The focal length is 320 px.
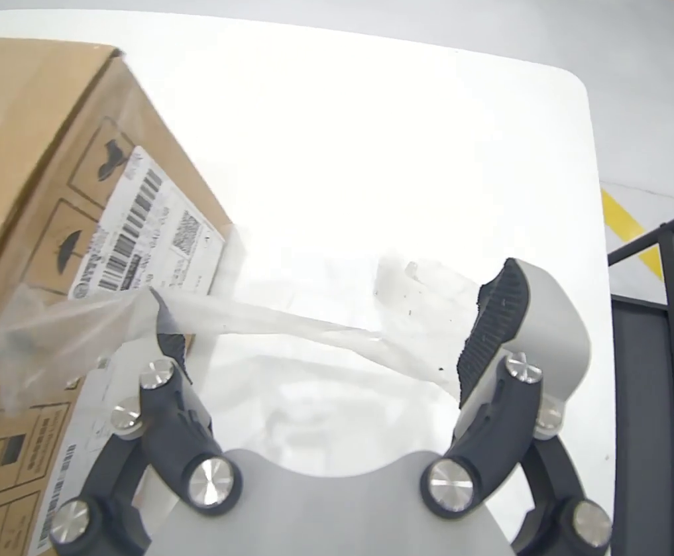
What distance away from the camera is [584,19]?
1.257 meters

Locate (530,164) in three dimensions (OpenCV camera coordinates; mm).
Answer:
(185, -109, 294)

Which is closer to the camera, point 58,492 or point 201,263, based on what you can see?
point 58,492

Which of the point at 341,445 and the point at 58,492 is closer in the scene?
the point at 58,492

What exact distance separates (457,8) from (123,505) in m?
1.805

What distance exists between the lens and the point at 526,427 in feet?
0.211

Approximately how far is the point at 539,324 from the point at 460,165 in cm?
25.8

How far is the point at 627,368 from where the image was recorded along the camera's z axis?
74.1cm

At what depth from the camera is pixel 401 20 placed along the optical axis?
1247 millimetres

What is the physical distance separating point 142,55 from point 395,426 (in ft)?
1.463

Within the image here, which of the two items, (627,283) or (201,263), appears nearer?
(201,263)

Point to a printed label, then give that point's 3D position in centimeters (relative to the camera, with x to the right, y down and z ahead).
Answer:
(143, 228), at (-10.2, -2.6, 16.3)

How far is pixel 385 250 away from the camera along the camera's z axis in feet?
0.886

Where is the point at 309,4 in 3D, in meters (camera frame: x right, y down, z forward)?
(-0.129, -1.169, 1.278)

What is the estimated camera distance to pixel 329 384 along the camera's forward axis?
241 millimetres

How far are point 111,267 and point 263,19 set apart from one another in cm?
154.7

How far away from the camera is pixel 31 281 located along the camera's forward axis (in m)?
0.110

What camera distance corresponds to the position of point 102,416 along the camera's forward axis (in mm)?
156
